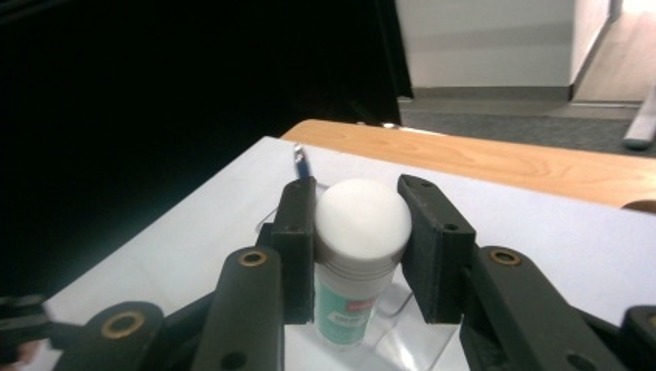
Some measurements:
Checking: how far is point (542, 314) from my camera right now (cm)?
5.5 cm.
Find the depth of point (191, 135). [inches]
I'd say 40.6 in.
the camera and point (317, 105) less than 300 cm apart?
yes
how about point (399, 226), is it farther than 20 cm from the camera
no
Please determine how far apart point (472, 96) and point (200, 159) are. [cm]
I'd say 138.0 cm.
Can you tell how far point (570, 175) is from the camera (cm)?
34.9 cm from the camera.
